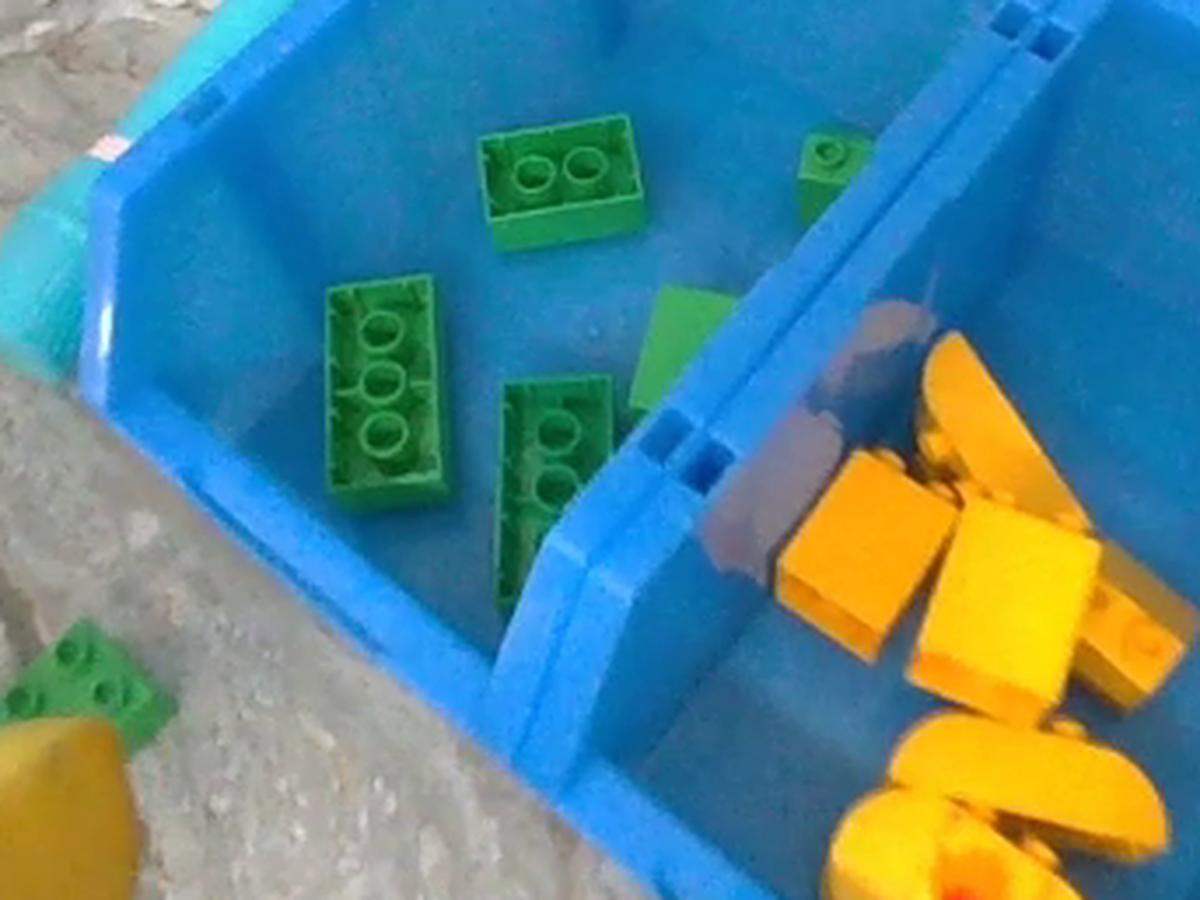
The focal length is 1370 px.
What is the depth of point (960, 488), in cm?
35.4
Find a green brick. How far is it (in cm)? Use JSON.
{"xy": [558, 435], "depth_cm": 38.2}
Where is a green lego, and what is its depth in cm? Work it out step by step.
Location: (558, 180)
Edge pixels: (483, 196), (638, 172)
Span in the image = sqrt((638 - 483)^2 + (196 - 172)^2) = 157 px
Actual span: about 4.9 cm
Distance from the camera = focal length * actual span / span in the image = 1370 * 4.9 / 157 = 42.8 cm
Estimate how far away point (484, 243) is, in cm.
43.3
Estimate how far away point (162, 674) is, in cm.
37.1
